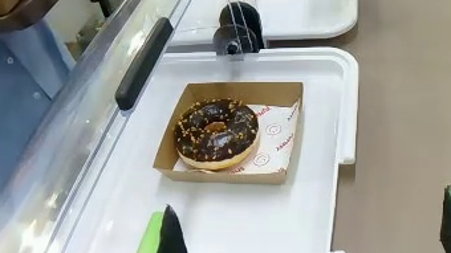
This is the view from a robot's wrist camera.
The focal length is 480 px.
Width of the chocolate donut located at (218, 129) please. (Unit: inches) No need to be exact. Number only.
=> 3
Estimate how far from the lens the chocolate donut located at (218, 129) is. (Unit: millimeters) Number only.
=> 516
